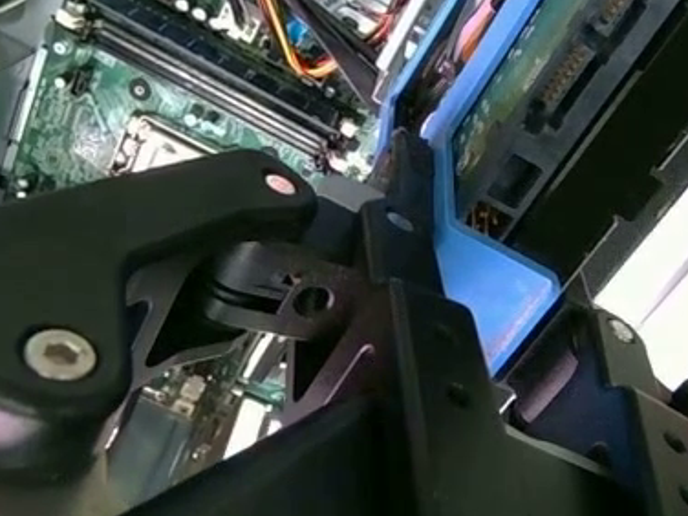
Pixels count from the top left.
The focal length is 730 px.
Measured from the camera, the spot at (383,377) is 0.084 m away.
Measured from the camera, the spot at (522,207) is 0.134 m away.
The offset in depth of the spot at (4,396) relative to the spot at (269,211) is -0.041 m.
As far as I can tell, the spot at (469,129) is 0.147 m from the camera.
